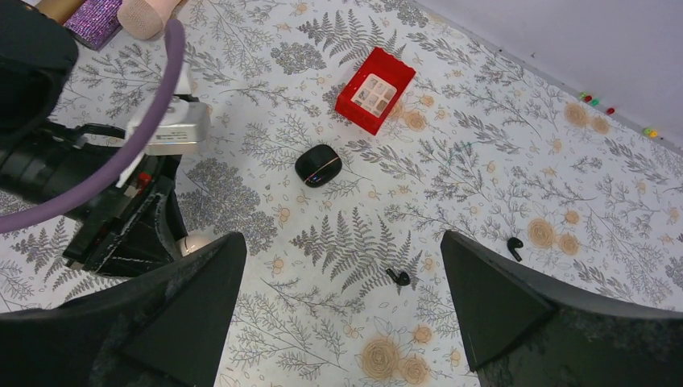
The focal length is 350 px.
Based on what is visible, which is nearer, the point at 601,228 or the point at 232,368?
the point at 232,368

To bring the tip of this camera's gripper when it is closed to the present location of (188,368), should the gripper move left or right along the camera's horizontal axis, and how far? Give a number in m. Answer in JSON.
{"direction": "left", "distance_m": 0.043}

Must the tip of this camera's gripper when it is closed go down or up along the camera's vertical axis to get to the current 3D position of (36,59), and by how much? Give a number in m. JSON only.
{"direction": "up", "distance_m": 0.096}

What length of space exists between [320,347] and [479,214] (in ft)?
0.837

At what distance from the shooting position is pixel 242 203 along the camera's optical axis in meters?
0.407

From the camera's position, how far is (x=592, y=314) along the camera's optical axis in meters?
0.062

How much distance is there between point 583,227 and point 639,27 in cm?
26.1

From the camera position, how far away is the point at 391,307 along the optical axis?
40.0 centimetres

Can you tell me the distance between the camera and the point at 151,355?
79mm

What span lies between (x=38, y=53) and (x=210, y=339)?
0.200 m

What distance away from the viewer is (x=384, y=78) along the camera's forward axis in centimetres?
48.0

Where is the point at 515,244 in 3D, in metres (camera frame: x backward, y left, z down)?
(-0.433, -0.214, 0.059)

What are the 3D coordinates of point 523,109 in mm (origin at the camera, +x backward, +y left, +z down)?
(-507, -262, -129)

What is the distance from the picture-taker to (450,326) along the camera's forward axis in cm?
40.4

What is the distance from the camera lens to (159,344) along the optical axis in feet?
0.270

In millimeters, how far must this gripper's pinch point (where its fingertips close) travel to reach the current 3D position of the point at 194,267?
64

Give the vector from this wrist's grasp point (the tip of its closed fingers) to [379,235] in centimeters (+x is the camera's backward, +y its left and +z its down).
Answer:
(-27.2, -4.3, 2.7)

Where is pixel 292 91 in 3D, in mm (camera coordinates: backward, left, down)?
(-458, 68, -139)

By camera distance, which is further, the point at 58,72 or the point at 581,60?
the point at 581,60

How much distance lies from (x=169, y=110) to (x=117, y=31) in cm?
31.1

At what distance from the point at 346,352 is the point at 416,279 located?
116 mm

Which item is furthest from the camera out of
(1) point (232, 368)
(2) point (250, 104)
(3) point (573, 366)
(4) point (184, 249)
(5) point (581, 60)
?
(5) point (581, 60)

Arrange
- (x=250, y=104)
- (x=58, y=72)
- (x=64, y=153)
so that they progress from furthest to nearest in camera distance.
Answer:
(x=250, y=104)
(x=64, y=153)
(x=58, y=72)

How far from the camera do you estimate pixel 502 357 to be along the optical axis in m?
0.094

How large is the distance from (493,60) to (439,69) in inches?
3.66

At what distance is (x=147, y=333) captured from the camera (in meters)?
0.077

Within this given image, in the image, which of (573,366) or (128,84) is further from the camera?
(128,84)
